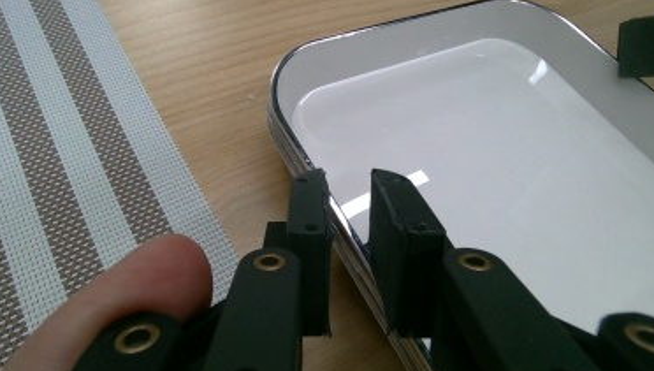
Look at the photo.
Report the depth value at the spot at pixel (524, 37).
Answer: approx. 191 millimeters
What's the depth to the spot at pixel (582, 363)?
Answer: approx. 50 millimeters
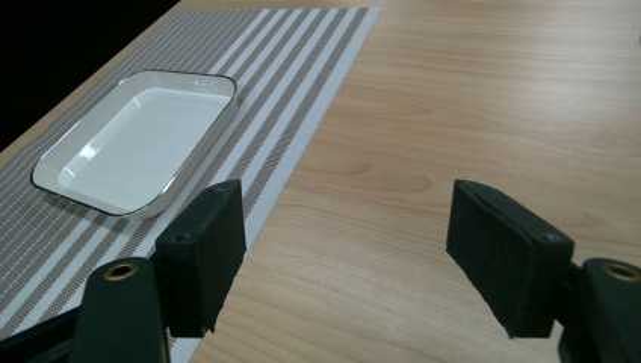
Report the depth value at the spot at pixel (233, 171).
Answer: approx. 249 millimeters
What's the depth to the spot at pixel (599, 204)?
Answer: approx. 174 millimeters
